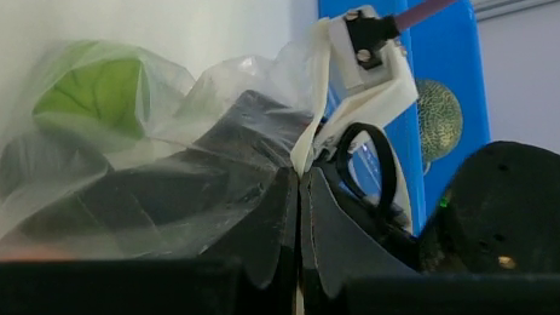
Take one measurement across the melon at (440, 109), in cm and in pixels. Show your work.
Real span ≈ 9.6 cm
Edges: (438, 82), (444, 156)
Span in the image = √((444 − 438)² + (156 − 82)²) = 74 px
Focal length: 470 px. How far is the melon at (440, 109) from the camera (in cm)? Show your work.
Distance = focal length × real span ÷ span in the image = 470 × 9.6 ÷ 74 = 61.0 cm
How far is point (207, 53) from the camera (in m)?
0.43
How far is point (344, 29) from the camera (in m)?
0.21
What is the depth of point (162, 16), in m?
0.39
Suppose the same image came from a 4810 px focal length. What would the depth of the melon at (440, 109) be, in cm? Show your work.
Distance = focal length × real span ÷ span in the image = 4810 × 9.6 ÷ 74 = 624.0 cm
